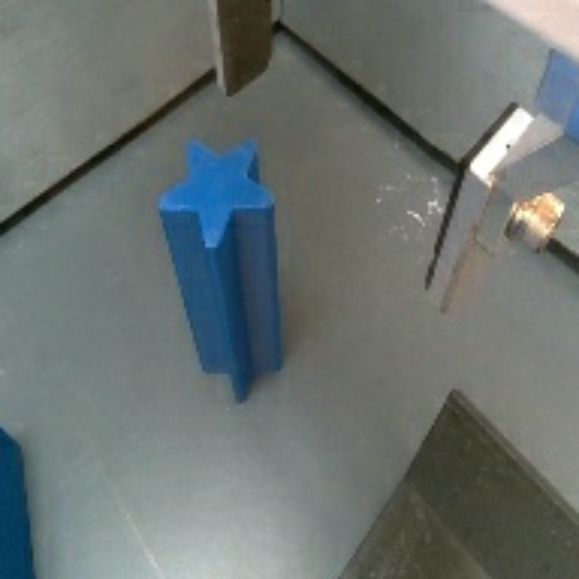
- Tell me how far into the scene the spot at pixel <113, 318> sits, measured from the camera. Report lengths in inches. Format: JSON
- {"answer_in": 10.7}
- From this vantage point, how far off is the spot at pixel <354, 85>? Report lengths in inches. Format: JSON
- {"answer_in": 14.0}
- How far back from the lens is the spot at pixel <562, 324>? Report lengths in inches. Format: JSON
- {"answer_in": 10.4}
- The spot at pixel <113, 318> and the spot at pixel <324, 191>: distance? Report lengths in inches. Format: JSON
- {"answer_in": 5.6}
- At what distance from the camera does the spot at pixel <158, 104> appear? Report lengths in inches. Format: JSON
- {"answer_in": 13.4}
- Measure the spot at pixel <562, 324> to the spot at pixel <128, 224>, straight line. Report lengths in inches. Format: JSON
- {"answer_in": 10.4}
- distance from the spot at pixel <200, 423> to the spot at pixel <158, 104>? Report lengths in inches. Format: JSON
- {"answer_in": 7.4}
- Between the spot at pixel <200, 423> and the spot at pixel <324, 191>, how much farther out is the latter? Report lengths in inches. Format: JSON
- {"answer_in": 2.6}
